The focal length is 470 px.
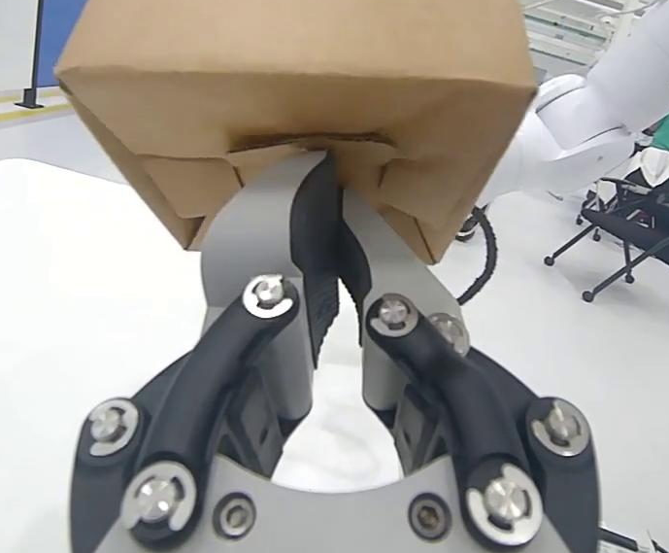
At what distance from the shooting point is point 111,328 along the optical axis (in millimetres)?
428

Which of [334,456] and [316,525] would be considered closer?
[316,525]

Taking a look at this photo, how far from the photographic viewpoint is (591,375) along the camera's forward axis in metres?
1.975

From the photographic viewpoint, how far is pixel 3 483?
285 millimetres

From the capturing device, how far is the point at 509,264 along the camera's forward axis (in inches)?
110.99

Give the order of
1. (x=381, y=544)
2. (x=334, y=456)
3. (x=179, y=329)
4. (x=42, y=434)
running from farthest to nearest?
(x=179, y=329), (x=334, y=456), (x=42, y=434), (x=381, y=544)

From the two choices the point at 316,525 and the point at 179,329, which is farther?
the point at 179,329

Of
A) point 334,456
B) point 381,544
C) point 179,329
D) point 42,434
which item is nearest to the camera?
point 381,544

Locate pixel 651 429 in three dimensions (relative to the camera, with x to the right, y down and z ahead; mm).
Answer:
(1136, 550, 1745)

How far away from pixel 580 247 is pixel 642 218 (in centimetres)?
54.2

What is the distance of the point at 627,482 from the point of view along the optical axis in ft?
4.858

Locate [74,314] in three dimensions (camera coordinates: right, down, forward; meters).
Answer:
(-0.236, 0.035, 0.429)

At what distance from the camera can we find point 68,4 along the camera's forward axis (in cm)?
300.3

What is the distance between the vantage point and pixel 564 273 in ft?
9.443

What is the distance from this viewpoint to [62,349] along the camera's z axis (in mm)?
390

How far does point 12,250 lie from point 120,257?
10.9cm

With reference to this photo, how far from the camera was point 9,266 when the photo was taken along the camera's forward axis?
460 millimetres

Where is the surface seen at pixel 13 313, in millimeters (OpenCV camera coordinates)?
(-280, 33, 407)

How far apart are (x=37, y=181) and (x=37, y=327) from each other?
1.123 ft

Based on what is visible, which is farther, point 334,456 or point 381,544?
point 334,456

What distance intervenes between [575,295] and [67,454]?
9.072 ft

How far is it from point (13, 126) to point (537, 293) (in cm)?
324.7
